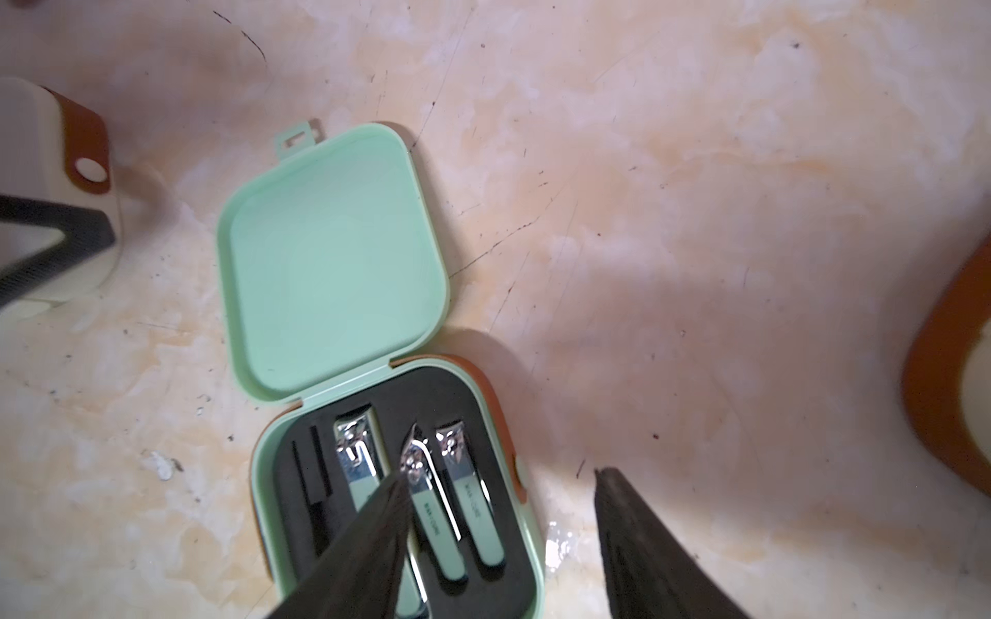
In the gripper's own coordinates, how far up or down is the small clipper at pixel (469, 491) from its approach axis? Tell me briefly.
The gripper should go 1.6 inches down.
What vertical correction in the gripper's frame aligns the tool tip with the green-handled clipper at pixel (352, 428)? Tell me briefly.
It's 0.9 inches down in the gripper's frame.
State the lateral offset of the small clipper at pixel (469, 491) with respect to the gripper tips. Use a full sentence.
The lateral offset of the small clipper at pixel (469, 491) from the gripper fingertips is 0.4 inches to the left.
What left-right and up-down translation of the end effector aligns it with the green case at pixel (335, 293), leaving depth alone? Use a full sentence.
In the wrist camera view, aligning the jaws with the green case at pixel (335, 293) takes a move of 3.1 inches to the left and 0.7 inches up.
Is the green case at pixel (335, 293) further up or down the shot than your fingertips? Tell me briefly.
In the shot, the green case at pixel (335, 293) appears further up.
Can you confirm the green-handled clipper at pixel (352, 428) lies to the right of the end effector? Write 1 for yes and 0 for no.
0
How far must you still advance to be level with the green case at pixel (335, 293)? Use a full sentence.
Along where the gripper points, the separation between its tips and the green case at pixel (335, 293) is 3.6 inches.
